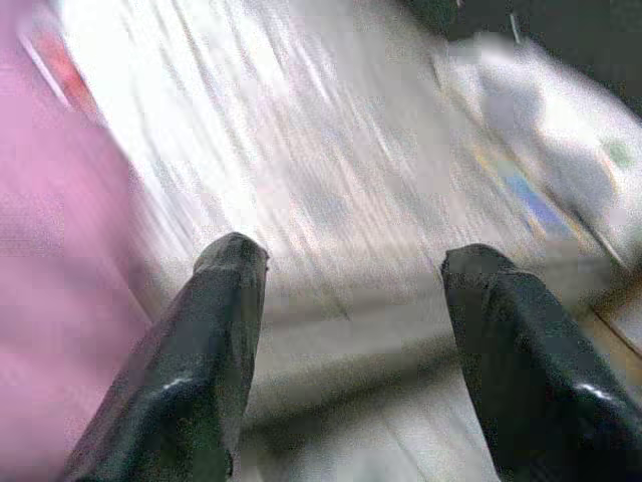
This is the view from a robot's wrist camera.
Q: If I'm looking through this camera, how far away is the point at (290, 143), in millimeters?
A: 414 millimeters.
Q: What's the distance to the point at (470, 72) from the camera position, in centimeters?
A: 94.3 centimeters.
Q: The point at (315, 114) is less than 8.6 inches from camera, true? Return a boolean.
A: False
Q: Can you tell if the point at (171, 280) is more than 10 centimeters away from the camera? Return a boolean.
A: True
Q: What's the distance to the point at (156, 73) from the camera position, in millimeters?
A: 377 millimeters.
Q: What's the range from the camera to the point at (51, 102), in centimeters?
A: 27.1 centimeters.
